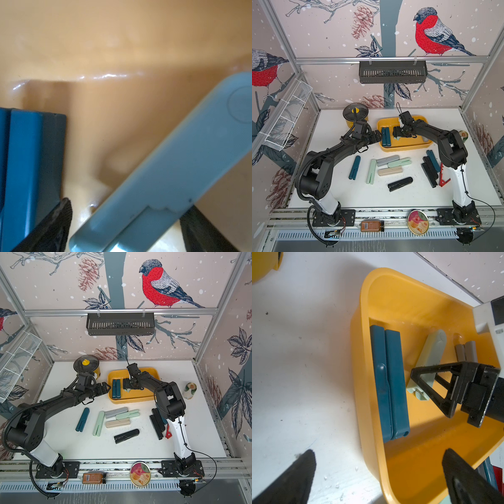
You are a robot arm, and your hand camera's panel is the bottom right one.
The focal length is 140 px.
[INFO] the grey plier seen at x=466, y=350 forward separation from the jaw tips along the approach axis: 25.2 cm
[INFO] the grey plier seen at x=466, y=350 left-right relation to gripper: Right
